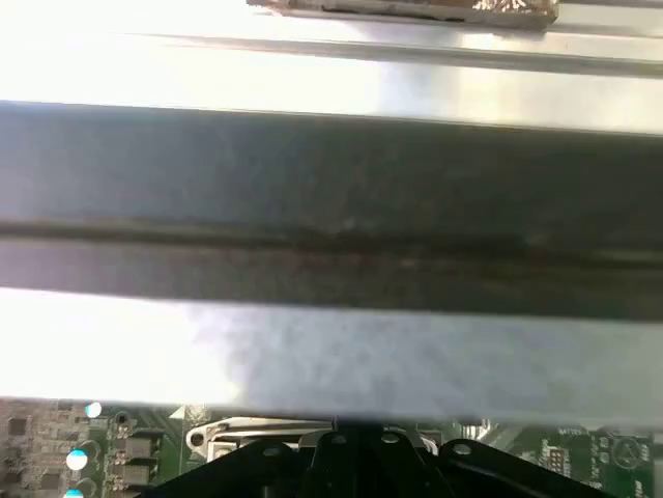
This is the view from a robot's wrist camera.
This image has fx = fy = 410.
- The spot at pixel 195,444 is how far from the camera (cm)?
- 16.7 centimetres
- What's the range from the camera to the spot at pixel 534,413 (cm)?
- 15.4 centimetres
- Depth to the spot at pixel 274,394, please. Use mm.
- 156 millimetres
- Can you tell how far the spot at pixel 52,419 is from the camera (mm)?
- 168 millimetres
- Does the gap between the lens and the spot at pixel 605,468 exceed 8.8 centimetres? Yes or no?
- yes
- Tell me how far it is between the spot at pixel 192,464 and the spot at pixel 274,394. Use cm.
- 4.9 centimetres
